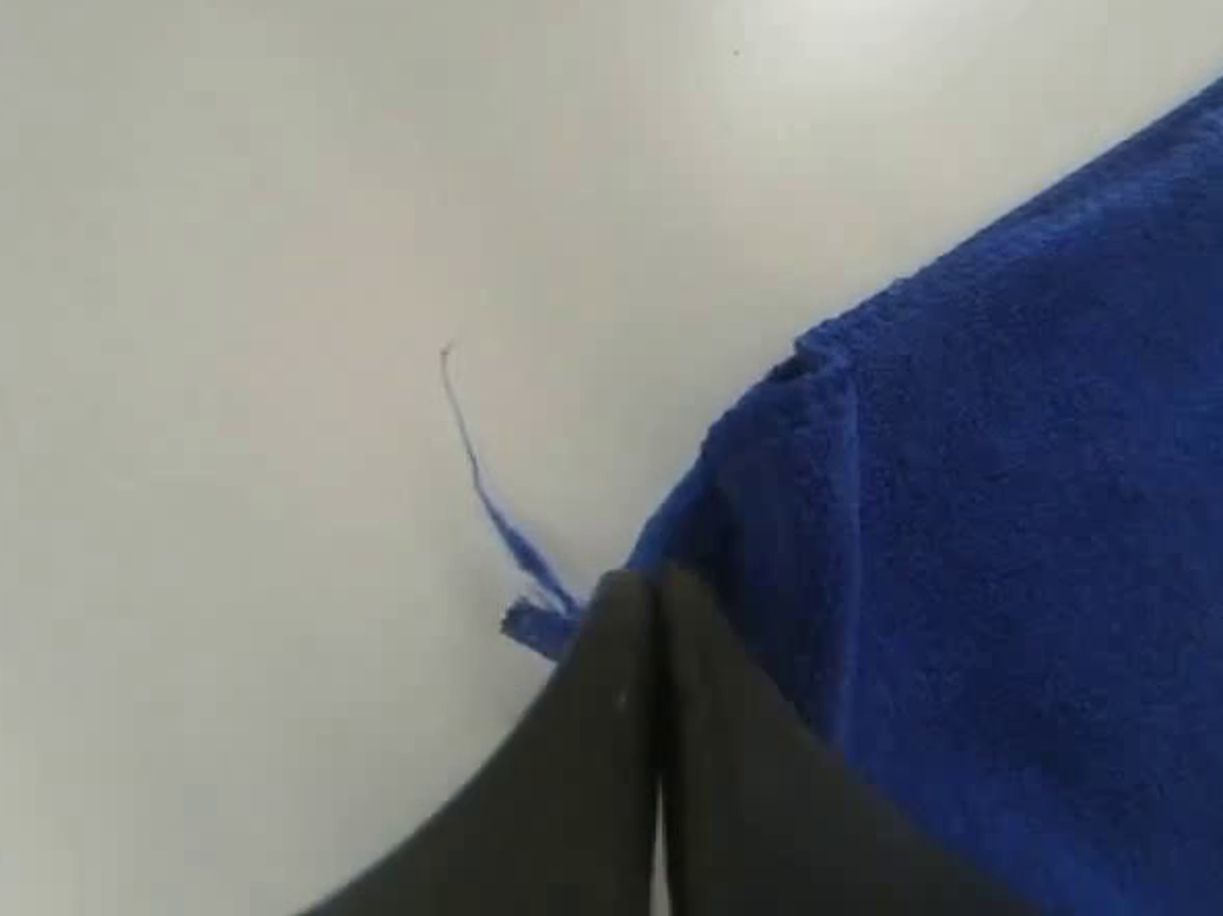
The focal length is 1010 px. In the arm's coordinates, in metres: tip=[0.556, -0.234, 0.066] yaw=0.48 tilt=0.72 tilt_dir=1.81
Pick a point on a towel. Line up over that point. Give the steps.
Towel: pixel (1059, 525)
Going straight down, the gripper lands at: (601, 664)
Gap right in the picture ≈ 0.071 m
Gap up in the picture ≈ 0.022 m
Picture right, in the arm's axes = (cos(yaw), sin(yaw)) = (cos(0.48), sin(0.48)) = (0.887, 0.462)
Picture up, in the arm's axes = (-sin(yaw), cos(yaw)) = (-0.462, 0.887)
Move = gap right × picture right + gap up × picture up = 0.071 × (0.887, 0.462) + 0.022 × (-0.462, 0.887) = (0.053, 0.052) m
Goal = tip + move = (0.556, -0.234) + (0.053, 0.052) = (0.609, -0.182) m
Distance to move = √(0.053² + 0.052²) = 0.074 m
Lined up before the move (within 0.02 m)? 0.074 ≥ 0.02, so no
